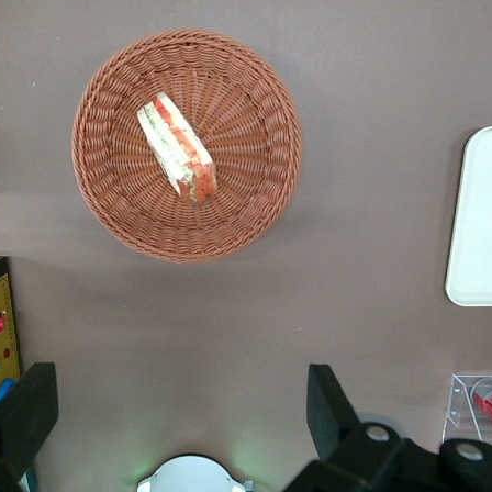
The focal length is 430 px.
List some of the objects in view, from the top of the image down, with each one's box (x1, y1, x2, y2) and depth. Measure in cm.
- round wicker basket: [72, 30, 302, 262], 57.1 cm
- wrapped sandwich: [137, 92, 217, 204], 48.3 cm

